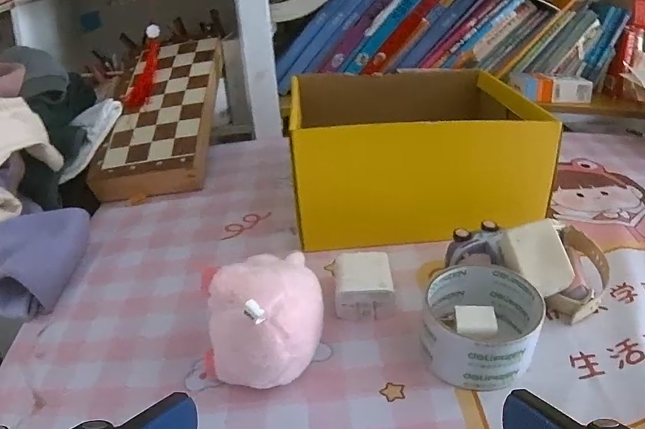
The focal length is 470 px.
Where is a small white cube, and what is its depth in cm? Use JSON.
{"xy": [474, 320], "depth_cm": 31.5}
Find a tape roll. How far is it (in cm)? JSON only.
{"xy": [467, 363], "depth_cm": 28.4}
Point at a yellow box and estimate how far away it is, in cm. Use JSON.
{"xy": [421, 154], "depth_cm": 37.9}
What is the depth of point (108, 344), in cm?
34.0
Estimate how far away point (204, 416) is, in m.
0.287
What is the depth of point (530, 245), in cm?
32.9
